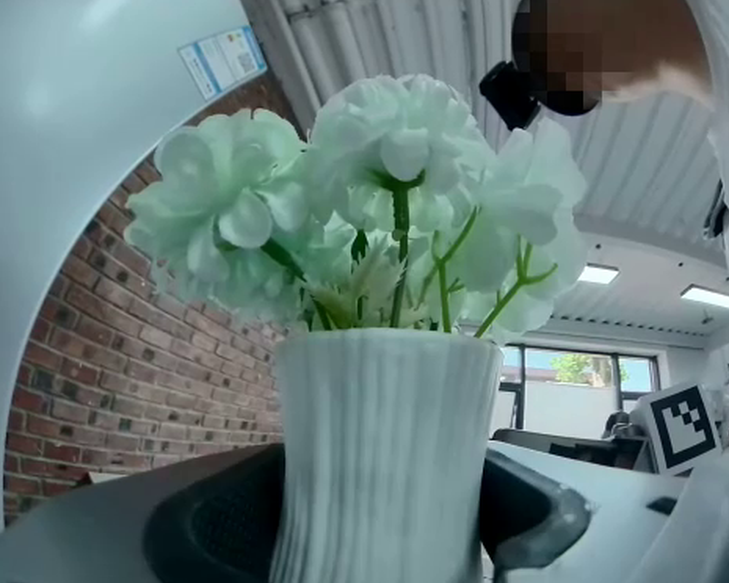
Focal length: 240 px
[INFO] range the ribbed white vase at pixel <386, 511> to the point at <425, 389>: 1.7 inches
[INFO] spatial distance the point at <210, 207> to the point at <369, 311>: 2.9 inches
